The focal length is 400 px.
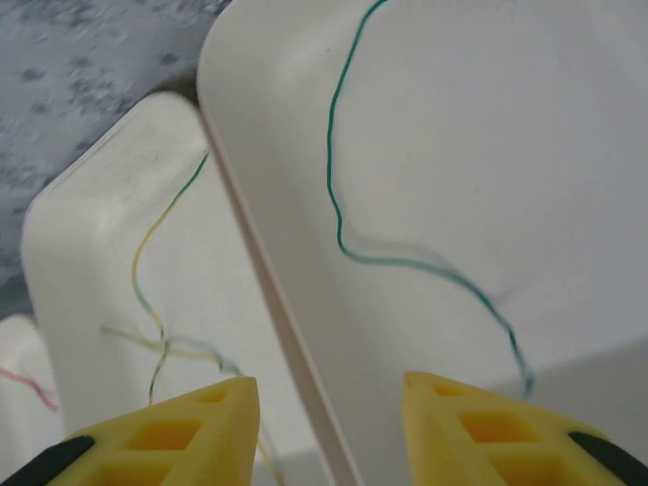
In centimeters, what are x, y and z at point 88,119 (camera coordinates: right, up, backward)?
(-18.9, 9.8, -31.2)

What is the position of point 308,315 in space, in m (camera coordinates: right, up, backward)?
(-0.011, -0.046, -0.255)

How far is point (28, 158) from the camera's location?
1.060 ft

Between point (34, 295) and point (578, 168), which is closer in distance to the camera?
point (578, 168)

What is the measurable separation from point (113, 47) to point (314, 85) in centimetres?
14.3

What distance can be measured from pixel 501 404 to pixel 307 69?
0.302 metres

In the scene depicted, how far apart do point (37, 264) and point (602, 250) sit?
1.550 ft

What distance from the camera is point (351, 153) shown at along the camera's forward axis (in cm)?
30.3

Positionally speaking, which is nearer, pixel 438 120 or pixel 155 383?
pixel 438 120

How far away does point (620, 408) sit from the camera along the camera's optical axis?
0.742 feet

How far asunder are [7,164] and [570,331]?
1.423ft

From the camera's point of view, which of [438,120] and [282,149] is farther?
[282,149]

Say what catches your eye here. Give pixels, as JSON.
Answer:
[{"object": "green cable", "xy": [332, 192]}]

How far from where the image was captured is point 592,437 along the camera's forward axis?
6.2cm

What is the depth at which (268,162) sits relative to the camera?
0.992 ft

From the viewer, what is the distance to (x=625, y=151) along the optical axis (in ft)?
0.746

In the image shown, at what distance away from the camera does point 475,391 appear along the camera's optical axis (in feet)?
0.261

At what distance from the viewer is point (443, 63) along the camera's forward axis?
0.273m
